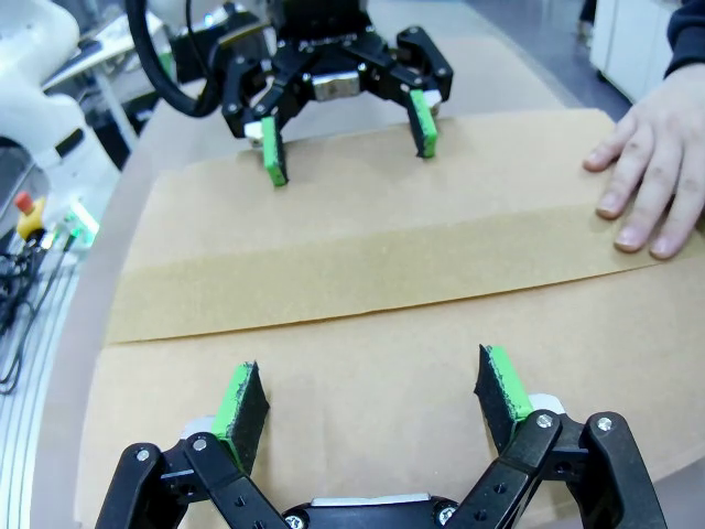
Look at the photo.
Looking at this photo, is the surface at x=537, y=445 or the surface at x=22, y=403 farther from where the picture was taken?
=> The surface at x=22, y=403
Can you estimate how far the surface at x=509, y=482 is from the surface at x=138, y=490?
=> 89 millimeters
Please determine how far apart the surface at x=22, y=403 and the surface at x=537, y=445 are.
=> 623 millimeters
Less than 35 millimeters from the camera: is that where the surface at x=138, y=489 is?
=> No
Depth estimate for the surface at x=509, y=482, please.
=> 77 millimeters
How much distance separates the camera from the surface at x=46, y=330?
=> 493 millimeters
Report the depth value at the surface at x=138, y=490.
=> 81 millimeters
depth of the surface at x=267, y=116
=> 251 millimeters
